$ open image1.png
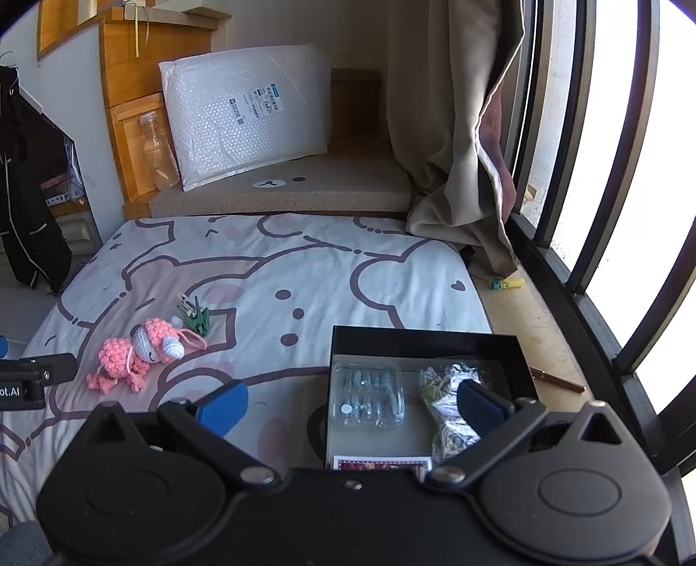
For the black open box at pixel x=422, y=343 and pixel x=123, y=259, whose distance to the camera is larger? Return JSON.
{"result": "pixel x=123, y=259"}
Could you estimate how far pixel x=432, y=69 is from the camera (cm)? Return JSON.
{"result_cm": 47.9}
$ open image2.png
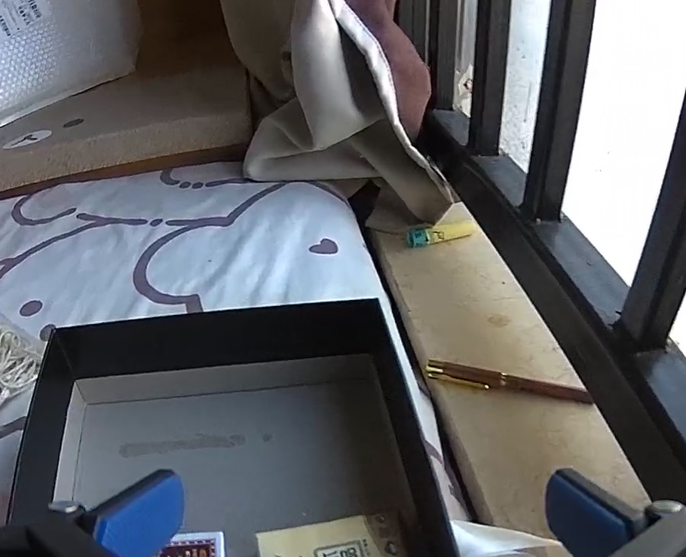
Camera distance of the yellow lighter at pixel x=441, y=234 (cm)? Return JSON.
{"result_cm": 58.8}
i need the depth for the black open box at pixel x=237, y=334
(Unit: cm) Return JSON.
{"result_cm": 32.2}
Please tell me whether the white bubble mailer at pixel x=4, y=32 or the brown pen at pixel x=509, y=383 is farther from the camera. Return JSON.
{"result": "white bubble mailer"}
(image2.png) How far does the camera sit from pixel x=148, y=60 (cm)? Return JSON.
{"result_cm": 84.8}
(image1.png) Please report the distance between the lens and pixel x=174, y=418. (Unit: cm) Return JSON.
{"result_cm": 7.0}
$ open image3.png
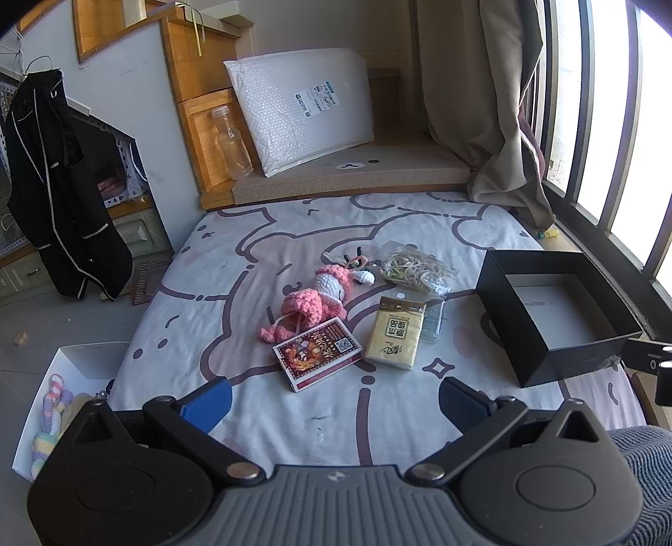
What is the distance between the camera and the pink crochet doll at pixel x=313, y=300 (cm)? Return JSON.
{"result_cm": 35.9}
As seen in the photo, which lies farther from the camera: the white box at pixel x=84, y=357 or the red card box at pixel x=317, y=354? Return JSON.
{"result": "white box"}
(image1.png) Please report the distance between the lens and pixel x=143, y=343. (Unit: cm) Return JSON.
{"result_cm": 30.5}
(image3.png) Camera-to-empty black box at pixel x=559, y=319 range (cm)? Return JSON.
{"result_cm": 36.3}
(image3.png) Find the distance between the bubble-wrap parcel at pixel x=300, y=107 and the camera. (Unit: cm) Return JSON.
{"result_cm": 65.7}
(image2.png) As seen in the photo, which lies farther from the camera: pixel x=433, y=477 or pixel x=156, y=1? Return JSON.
{"result": "pixel x=156, y=1"}
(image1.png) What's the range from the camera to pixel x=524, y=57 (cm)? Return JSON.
{"result_cm": 41.3}
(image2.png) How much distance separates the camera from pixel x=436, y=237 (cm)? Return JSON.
{"result_cm": 58.7}
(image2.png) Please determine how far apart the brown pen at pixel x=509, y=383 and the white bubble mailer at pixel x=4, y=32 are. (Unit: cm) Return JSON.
{"result_cm": 77.4}
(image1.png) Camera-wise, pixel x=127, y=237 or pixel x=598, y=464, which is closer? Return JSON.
{"result": "pixel x=598, y=464"}
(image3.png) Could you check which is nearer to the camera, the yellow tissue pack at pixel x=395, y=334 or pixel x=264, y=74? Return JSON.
{"result": "yellow tissue pack at pixel x=395, y=334"}
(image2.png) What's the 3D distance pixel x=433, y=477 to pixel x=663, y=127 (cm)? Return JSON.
{"result_cm": 23.9}
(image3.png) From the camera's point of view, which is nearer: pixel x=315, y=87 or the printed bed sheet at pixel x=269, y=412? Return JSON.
{"result": "printed bed sheet at pixel x=269, y=412"}
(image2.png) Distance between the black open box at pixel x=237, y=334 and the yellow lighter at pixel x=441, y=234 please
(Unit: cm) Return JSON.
{"result_cm": 32.4}
